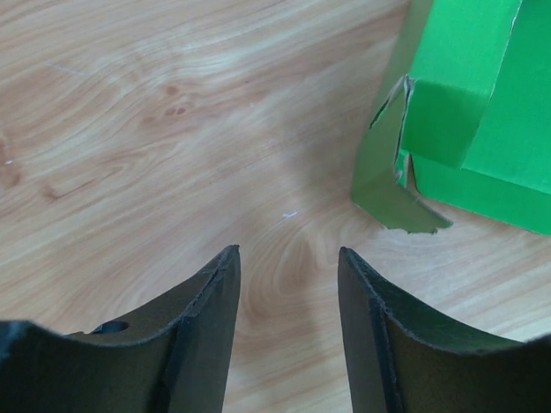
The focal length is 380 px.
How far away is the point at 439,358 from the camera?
49 mm

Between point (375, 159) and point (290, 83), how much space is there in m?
0.077

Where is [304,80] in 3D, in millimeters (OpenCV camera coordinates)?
(15, -63, 190)

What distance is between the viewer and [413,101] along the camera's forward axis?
114 mm

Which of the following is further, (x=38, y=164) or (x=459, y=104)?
(x=38, y=164)

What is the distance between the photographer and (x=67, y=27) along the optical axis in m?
0.196

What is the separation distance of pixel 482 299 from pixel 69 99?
0.740 feet

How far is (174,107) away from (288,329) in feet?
0.400

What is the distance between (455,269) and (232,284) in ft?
0.380

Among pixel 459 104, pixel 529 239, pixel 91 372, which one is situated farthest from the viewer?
pixel 529 239

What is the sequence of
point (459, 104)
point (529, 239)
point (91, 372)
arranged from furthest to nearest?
point (529, 239) → point (459, 104) → point (91, 372)

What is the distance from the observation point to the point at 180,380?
0.224ft

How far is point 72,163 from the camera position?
19.1 cm

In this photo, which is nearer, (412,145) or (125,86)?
(412,145)

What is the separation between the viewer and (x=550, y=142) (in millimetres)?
149

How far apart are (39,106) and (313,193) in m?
0.143

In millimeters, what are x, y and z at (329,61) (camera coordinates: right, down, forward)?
(27, -73, 190)

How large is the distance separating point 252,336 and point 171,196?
7.8 centimetres

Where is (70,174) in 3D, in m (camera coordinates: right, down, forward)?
(-0.100, -0.016, 0.191)

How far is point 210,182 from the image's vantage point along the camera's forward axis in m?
0.188

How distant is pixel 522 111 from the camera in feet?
0.497

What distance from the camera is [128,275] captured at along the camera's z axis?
0.186 meters

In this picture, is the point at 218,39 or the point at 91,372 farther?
the point at 218,39
